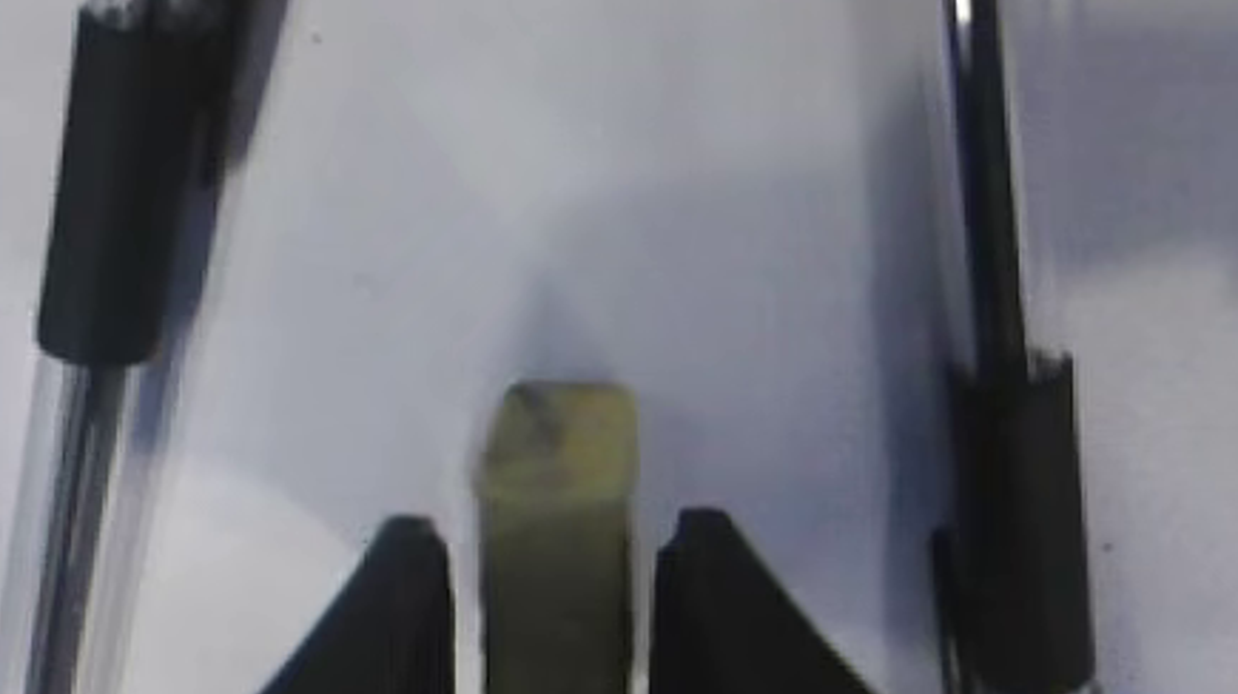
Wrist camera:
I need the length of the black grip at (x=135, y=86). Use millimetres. I'd put the black grip at (x=135, y=86) at 29 mm.
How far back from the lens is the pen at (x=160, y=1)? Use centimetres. 11.2 cm, roughly.
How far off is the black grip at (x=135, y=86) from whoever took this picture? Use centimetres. It's 11.3 cm away.
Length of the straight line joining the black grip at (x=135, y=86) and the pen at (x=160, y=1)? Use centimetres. They're about 0.7 cm apart.
